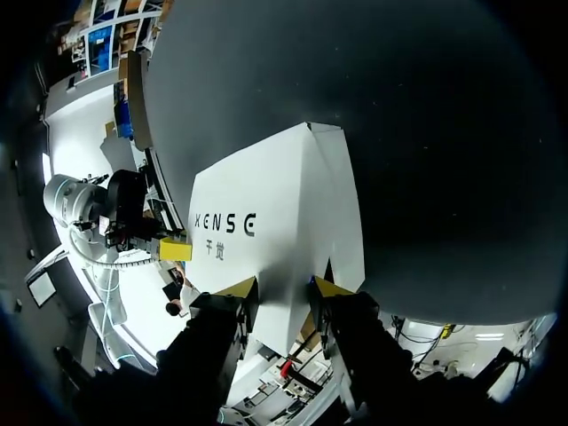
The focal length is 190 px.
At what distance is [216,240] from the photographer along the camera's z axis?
0.16 m

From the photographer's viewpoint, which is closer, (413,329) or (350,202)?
(350,202)

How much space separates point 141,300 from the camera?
2.32m

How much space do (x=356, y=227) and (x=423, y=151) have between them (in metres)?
0.07

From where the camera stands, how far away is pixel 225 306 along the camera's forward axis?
0.228 ft

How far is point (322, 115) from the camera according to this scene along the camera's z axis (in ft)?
0.42

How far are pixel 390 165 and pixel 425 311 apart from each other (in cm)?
14.2

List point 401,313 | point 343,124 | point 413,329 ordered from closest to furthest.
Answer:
point 343,124, point 401,313, point 413,329

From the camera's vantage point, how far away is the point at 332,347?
5.7 centimetres

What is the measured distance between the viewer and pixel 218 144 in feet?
0.79

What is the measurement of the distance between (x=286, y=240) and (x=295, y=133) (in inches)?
2.44

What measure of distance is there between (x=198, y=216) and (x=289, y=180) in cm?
14.3

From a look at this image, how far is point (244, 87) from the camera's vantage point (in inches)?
6.44

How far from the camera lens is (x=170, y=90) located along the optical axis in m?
0.30

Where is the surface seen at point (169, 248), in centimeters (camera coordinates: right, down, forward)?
(-13.5, 4.0, 18.4)

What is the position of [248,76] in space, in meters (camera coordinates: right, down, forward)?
(-0.040, -0.142, 0.154)

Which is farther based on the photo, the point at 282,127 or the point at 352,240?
the point at 282,127

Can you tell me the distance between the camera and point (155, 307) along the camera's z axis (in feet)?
8.12

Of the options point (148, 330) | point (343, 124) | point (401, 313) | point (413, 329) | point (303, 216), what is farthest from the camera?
point (148, 330)

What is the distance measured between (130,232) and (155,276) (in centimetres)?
332.9

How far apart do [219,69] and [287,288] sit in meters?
0.25

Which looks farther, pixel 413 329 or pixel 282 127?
pixel 413 329

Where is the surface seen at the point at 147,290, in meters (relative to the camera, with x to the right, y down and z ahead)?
(-2.452, 1.368, 2.430)
